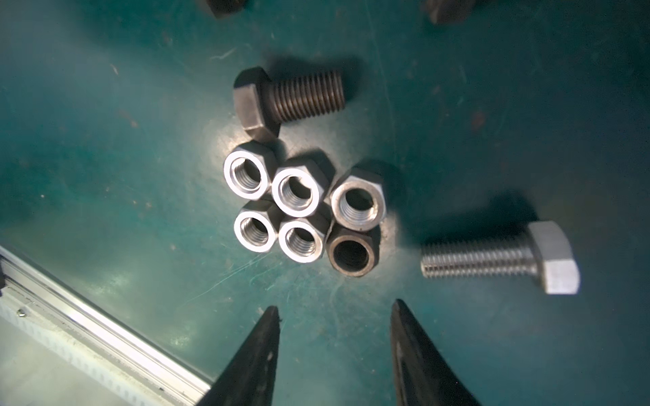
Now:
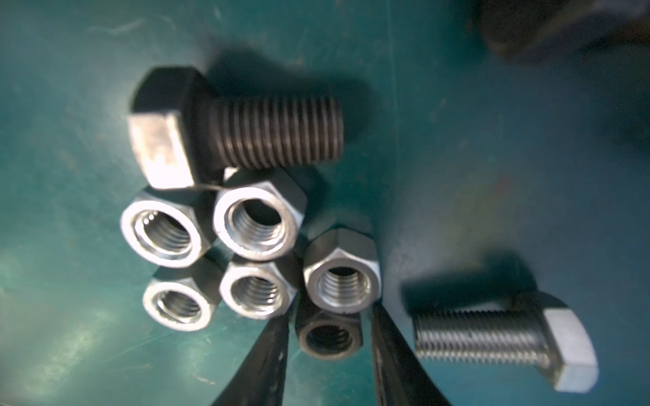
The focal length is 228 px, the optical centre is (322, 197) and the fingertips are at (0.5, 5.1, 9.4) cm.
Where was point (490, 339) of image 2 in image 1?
[484, 257]
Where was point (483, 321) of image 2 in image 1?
[478, 243]
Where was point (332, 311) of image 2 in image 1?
[352, 229]
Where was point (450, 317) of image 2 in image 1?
[451, 244]
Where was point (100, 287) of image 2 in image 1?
[204, 228]
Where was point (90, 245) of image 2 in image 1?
[201, 195]
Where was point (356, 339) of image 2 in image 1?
[371, 256]
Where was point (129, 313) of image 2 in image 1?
[219, 249]
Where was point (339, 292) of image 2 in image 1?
[357, 217]
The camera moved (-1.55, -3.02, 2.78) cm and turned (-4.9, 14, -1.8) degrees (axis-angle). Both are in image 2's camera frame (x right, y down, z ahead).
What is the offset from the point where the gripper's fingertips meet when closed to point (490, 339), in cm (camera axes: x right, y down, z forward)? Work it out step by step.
In image 1: (484, 257)
Lens distortion: small
Without the rotation = (484, 257) rotated by (4.9, -14, 1.8) degrees = (408, 234)
Disparity in y = 234 - 339 = -105 px
Pixels from centre = 234 - 197 = 37 px
Depth = (focal length * move down - pixels from centre * move ahead) / disparity = (228 * (-3.02) - 37 * 2.78) / (-105) = (-688.56 - 102.86) / (-105) = -791.42 / (-105) = 7.5 cm
Right of the camera: about 5.6 cm
Down from the camera: about 4.4 cm
From the fingertips = (right, down, depth) - fingertips = (5.6, 4.4, 7.5) - (0.5, 5.1, 9.4) = (5.1, -0.7, -1.9) cm
Between the fingers? no
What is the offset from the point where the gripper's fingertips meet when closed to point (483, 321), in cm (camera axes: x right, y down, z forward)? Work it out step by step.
In image 1: (478, 243)
Lens distortion: small
Without the rotation = (478, 243) rotated by (4.9, -14, 1.8) degrees = (404, 222)
Disparity in y = 222 - 321 = -99 px
Pixels from centre = 222 - 197 = 25 px
Depth = (focal length * move down - pixels from centre * move ahead) / disparity = (228 * (-3.02) - 25 * 2.78) / (-99) = (-688.56 - 69.5) / (-99) = -758.06 / (-99) = 7.7 cm
Right of the camera: about 5.4 cm
Down from the camera: about 3.9 cm
From the fingertips = (right, down, depth) - fingertips = (5.4, 3.9, 7.7) - (0.5, 5.1, 9.4) = (4.9, -1.2, -1.7) cm
Between the fingers? no
